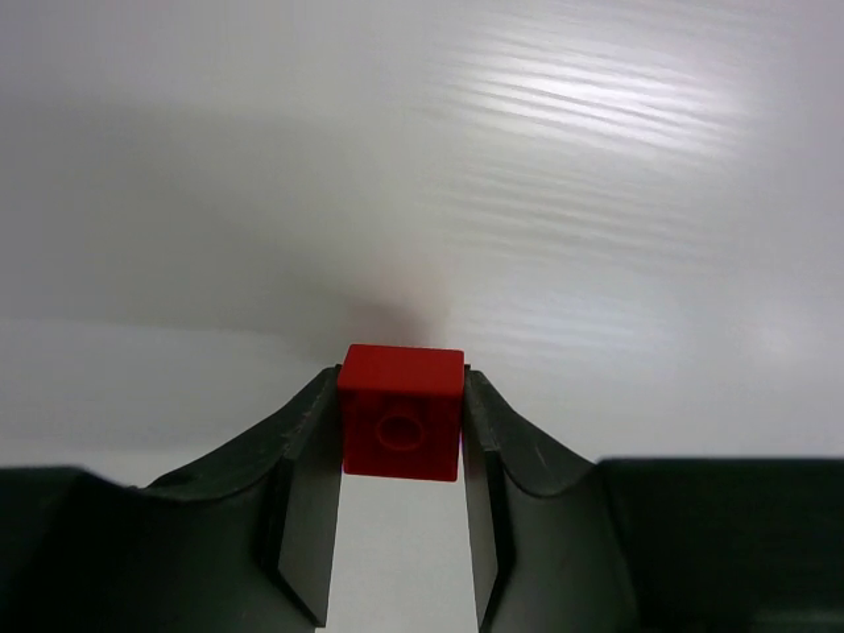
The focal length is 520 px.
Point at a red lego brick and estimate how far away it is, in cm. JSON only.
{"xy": [400, 392], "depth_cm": 12.7}
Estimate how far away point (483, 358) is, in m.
0.173
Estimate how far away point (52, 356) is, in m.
0.154
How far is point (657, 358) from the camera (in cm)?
18.3
